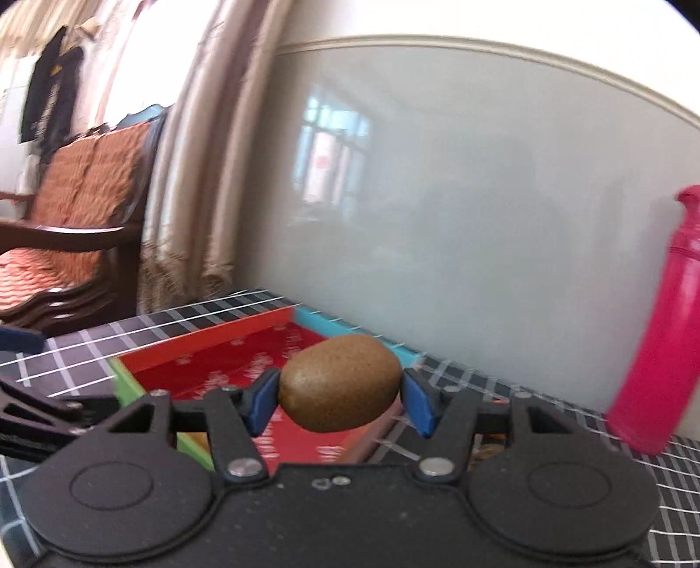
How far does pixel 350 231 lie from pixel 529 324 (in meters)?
0.343

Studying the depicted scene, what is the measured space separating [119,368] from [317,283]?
0.450 meters

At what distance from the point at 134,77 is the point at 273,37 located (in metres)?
1.182

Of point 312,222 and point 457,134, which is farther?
point 312,222

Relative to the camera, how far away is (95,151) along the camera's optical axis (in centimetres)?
83.0

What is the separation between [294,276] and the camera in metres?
0.640

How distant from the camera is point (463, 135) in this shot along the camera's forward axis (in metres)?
0.453

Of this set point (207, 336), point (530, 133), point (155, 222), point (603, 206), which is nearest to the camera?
point (207, 336)

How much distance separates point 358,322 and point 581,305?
38.4cm

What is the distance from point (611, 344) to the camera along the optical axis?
37.8 centimetres

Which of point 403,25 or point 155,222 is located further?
point 155,222

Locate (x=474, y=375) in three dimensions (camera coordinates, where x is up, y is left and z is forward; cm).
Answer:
(-11.5, -19.4, 44.0)

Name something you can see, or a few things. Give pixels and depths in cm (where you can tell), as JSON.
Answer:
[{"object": "pink bottle", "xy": [656, 332]}, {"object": "box", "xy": [206, 350], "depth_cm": 28.6}, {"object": "brown kiwi", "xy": [340, 388], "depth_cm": 10.7}]

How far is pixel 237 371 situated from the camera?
1.079ft

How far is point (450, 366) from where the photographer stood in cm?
45.8

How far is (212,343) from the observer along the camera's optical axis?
29.1 cm

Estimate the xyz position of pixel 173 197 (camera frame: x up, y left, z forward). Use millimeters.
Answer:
(194, 327, 554)

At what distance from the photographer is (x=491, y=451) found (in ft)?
0.782
